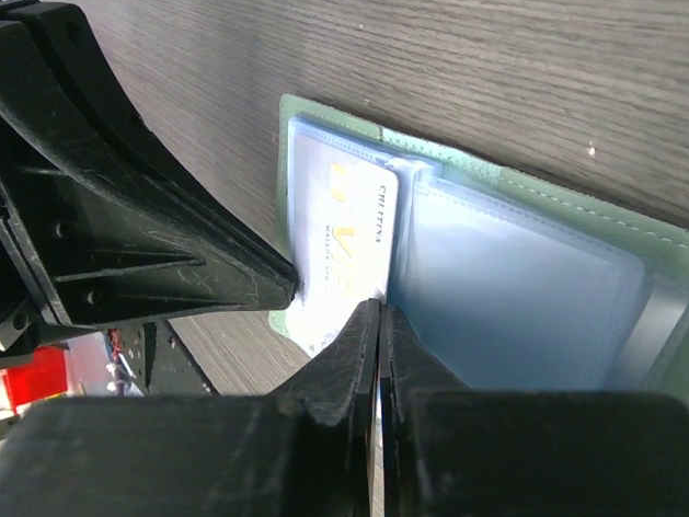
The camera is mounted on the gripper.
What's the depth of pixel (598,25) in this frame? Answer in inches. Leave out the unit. 3.8
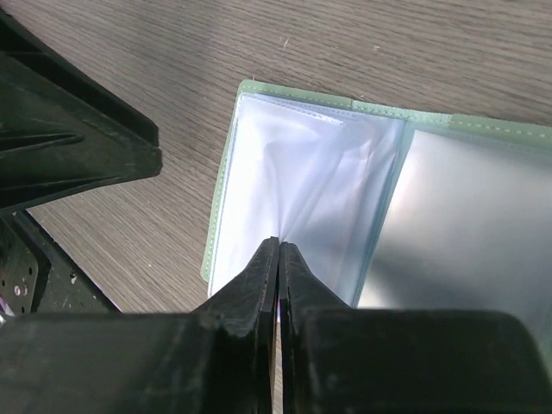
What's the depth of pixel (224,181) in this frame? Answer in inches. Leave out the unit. 7.4
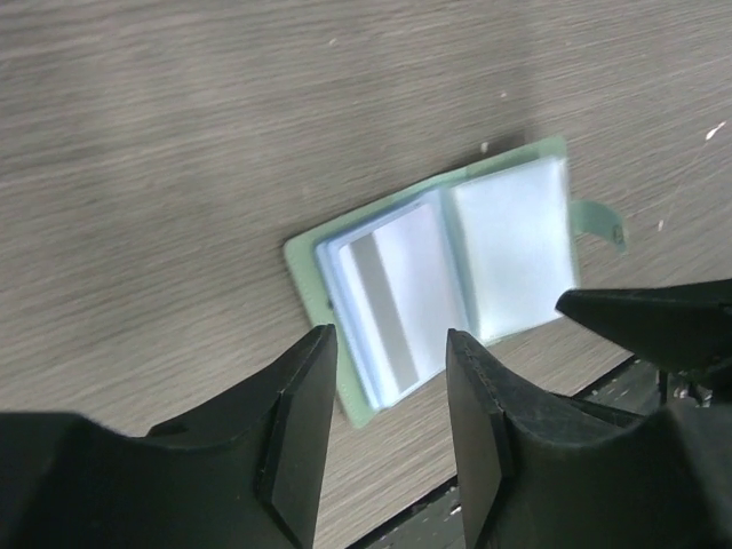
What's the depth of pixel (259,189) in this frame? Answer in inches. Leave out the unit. 8.1
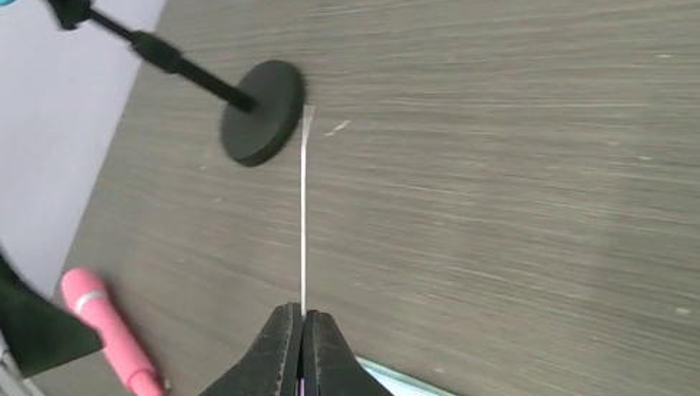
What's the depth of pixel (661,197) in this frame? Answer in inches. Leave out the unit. 13.9
